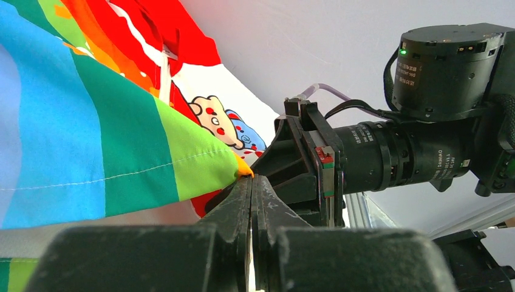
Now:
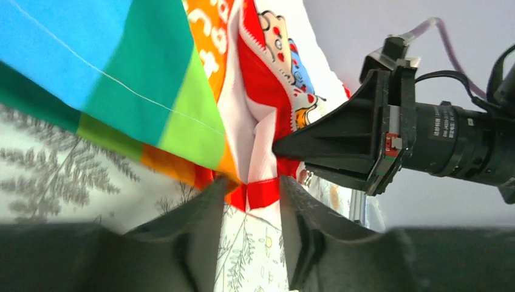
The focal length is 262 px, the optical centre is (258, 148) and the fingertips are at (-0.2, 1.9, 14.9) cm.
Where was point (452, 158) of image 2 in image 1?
[384, 167]
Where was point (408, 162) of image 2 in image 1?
[349, 176]
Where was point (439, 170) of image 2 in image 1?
[379, 183]
